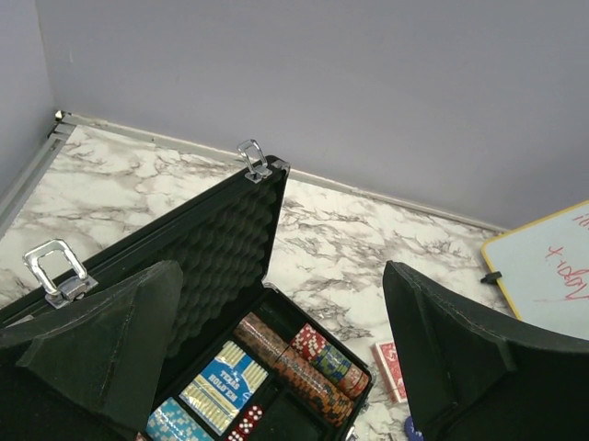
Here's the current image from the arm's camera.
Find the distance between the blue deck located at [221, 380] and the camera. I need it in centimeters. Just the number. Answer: 43
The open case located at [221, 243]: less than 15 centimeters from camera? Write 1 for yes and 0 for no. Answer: 0
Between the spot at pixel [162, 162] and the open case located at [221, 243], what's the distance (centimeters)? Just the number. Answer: 35
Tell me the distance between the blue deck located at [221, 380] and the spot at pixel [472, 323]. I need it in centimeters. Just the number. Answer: 41
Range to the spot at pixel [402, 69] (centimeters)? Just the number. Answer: 62
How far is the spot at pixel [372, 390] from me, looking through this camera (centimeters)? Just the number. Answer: 52
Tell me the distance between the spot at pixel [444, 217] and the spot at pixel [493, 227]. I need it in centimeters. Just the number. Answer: 15
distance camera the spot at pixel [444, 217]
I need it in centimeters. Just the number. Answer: 87
